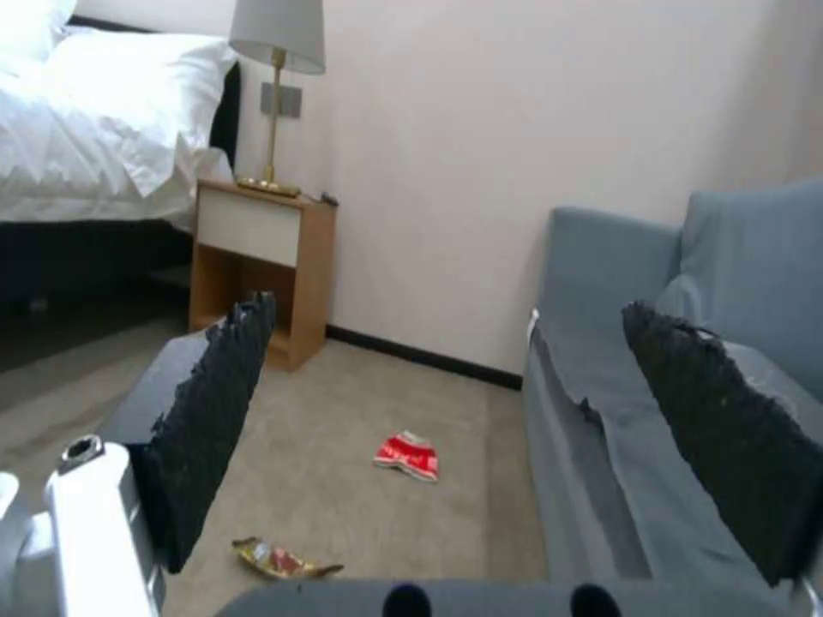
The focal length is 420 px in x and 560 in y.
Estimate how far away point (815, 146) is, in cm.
138.6
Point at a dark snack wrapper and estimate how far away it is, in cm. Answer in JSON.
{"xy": [283, 560], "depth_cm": 75.0}
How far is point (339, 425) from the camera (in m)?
1.220
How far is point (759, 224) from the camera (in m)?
1.098
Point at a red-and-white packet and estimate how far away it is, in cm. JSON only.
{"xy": [408, 455], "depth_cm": 112.9}
